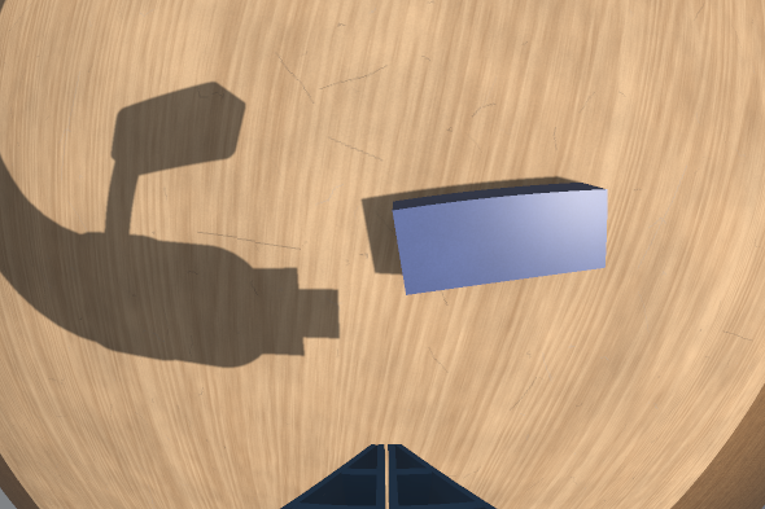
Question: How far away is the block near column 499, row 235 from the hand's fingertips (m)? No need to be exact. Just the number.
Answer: 0.08

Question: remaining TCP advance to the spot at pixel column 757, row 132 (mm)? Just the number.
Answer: 67

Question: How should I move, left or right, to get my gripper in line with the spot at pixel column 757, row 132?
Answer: right

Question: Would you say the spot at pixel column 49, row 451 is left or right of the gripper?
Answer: left

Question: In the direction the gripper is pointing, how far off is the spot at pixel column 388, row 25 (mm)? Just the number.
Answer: 73

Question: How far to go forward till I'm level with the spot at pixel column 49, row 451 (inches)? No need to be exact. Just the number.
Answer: 4

